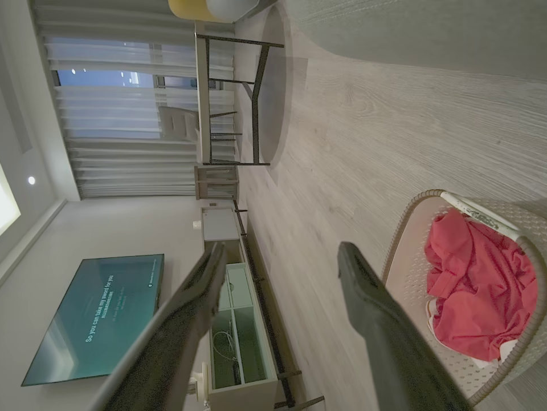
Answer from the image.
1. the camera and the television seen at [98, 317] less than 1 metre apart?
no
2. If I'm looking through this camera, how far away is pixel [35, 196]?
approx. 3562 millimetres
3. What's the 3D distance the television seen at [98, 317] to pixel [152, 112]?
approx. 2658 millimetres
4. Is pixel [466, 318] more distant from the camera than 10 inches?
yes
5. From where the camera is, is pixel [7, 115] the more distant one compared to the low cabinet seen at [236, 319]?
yes
